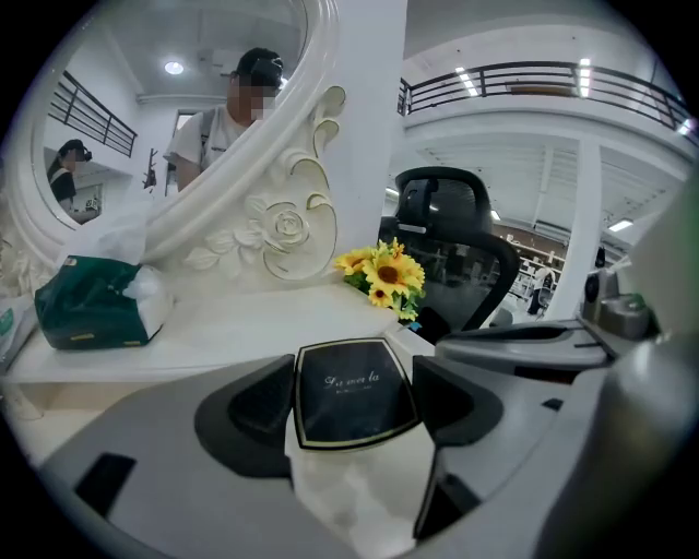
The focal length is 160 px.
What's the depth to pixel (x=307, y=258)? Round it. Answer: 25 centimetres
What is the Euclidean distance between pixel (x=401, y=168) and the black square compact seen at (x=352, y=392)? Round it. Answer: 417 centimetres
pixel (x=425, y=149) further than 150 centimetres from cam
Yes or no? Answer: yes
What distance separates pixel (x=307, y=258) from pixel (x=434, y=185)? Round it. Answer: 37 centimetres
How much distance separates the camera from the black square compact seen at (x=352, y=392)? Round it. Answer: 8 centimetres
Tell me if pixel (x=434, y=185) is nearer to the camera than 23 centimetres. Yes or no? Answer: no
